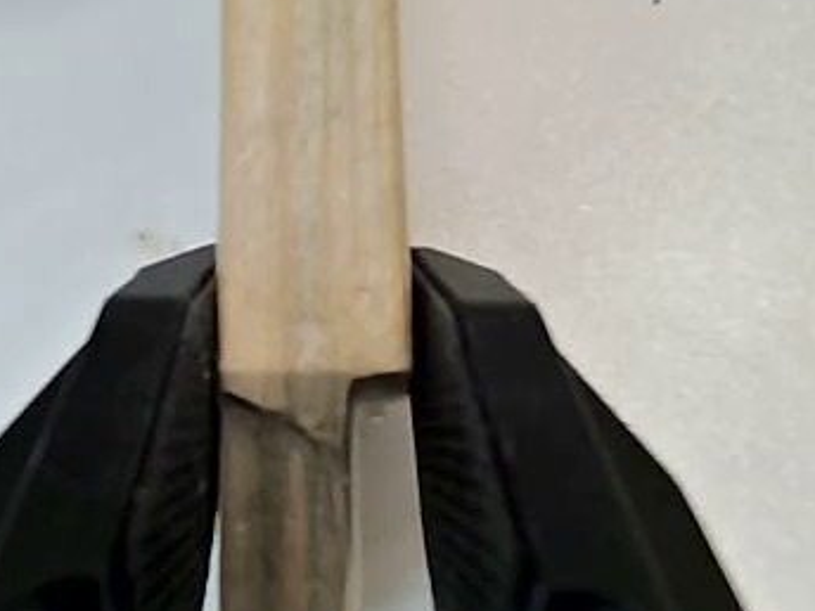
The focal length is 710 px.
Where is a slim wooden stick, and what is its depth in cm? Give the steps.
Position in the image: (313, 275)
Edge pixels: (223, 184), (401, 184)
Span in the image = 401 - 223 = 178 px
Physical span ≈ 2.1 cm
Depth = focal length * physical span / span in the image = 710 * 2.1 / 178 = 8.4 cm
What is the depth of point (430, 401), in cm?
7.6
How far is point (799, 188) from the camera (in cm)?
11.1
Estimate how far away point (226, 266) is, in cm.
8.2
